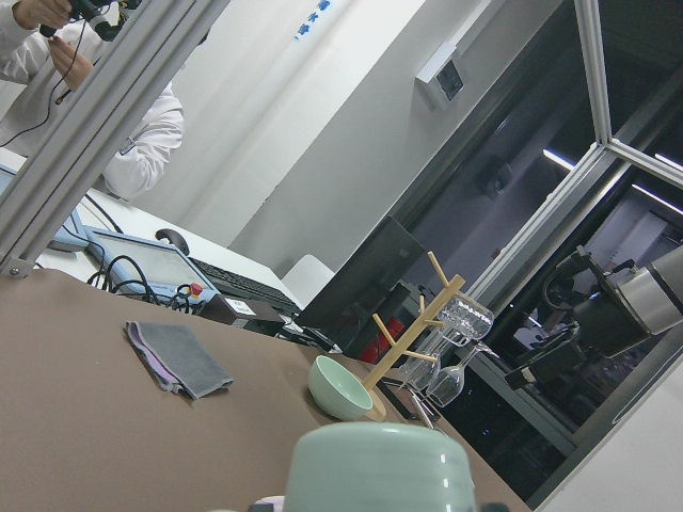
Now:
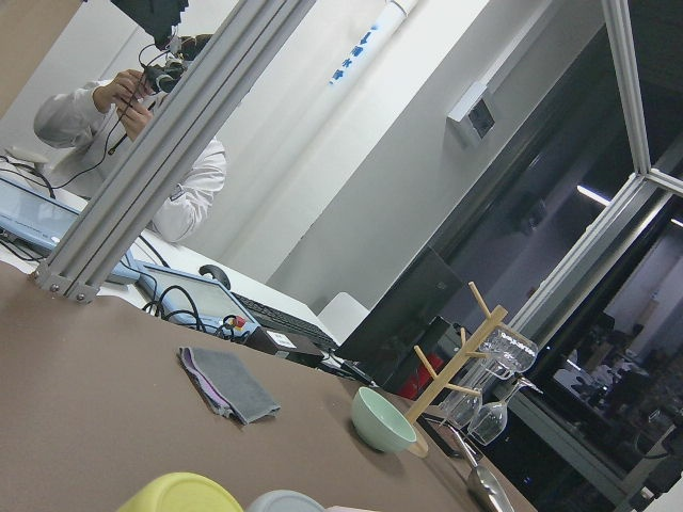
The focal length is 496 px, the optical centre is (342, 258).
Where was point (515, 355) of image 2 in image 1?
[472, 323]
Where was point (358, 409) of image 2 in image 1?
[315, 378]
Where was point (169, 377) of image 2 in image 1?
[113, 353]
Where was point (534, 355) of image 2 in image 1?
[490, 323]
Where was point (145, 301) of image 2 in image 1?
[94, 269]
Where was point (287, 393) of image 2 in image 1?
[242, 364]
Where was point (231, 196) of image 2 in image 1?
[191, 155]
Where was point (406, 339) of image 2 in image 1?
[367, 305]
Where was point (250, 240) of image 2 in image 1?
[213, 201]
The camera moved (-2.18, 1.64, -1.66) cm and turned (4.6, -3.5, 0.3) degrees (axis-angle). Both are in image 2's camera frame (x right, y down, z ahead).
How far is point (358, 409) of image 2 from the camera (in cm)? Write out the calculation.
In image 1: (315, 378)
Lens distortion: small
Without the rotation = (315, 378) rotated by (-4.6, 3.5, -0.3) degrees = (346, 421)
Shift in x = 346 - 358 = -12 px
Pixels from centre = 346 - 342 = 4 px
Depth = (focal length × move right - pixels from centre × move ahead) / shift = (496 × (-2.18) - 4 × (-1.66)) / (-12) = (-1081.28 - (-6.64)) / (-12) = -1074.64 / (-12) = 89.6 cm
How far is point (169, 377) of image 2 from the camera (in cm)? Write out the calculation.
In image 1: (113, 353)
Lens distortion: small
Without the rotation = (113, 353) rotated by (-4.6, 3.5, -0.3) degrees = (146, 393)
Shift in x = 146 - 169 = -23 px
Pixels from centre = 146 - 342 = -196 px
Depth = (focal length × move right - pixels from centre × move ahead) / shift = (496 × (-2.18) - (-196) × (-1.66)) / (-23) = (-1081.28 - 325.36) / (-23) = -1406.64 / (-23) = 61.2 cm
